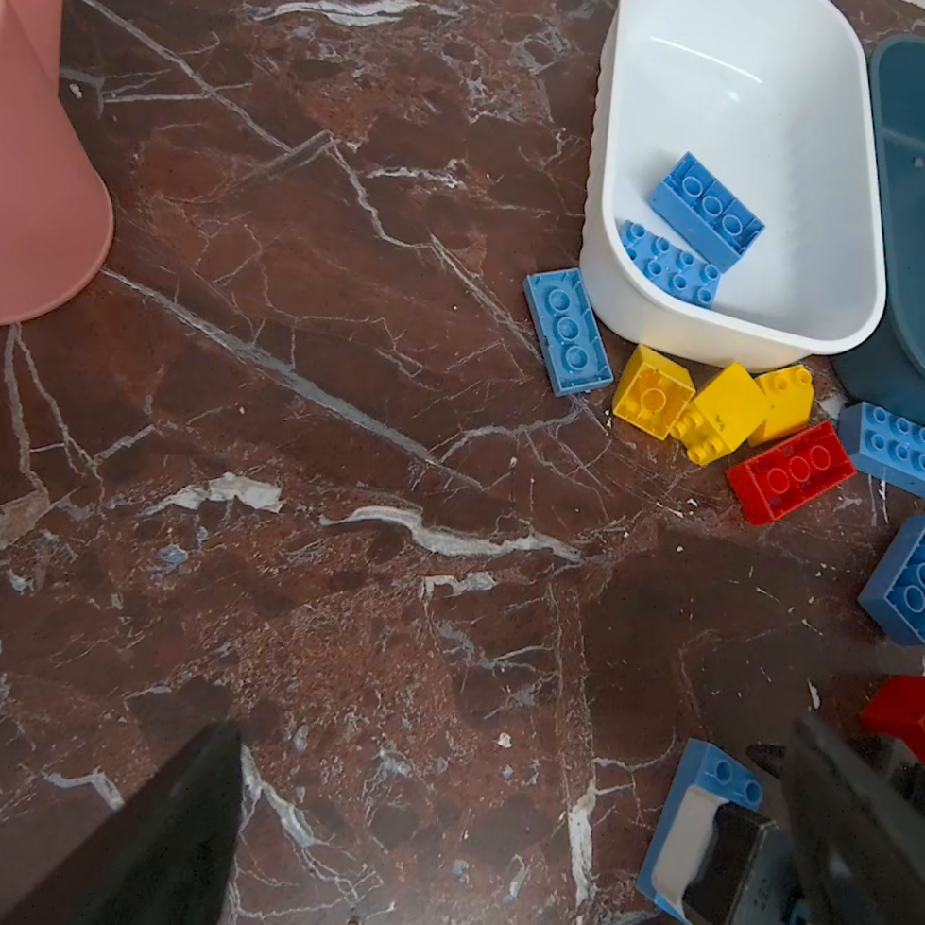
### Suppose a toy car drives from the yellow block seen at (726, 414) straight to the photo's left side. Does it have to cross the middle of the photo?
Yes.

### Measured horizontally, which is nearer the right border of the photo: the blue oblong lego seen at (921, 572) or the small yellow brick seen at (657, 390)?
The blue oblong lego.

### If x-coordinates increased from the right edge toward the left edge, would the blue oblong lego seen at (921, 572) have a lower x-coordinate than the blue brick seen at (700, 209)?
Yes.

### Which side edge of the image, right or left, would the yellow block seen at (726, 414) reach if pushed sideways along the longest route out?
Left.

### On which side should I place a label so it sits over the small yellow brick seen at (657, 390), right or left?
Right.

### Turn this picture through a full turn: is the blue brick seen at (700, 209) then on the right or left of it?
Right.

